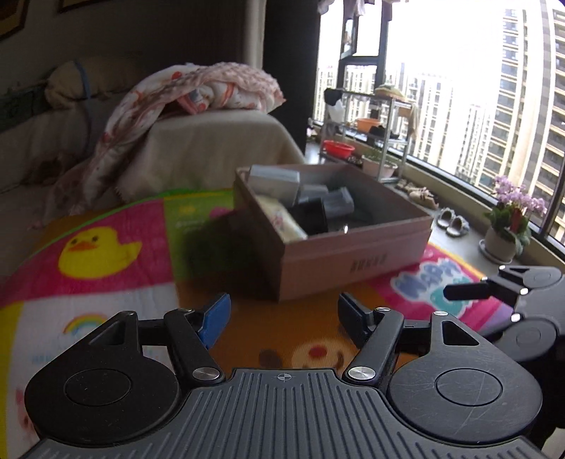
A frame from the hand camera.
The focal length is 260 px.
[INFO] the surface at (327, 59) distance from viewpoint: 293.0 cm.
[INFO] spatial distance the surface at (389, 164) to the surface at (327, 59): 186.7 cm.
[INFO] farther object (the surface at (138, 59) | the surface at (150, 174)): The surface at (138, 59).
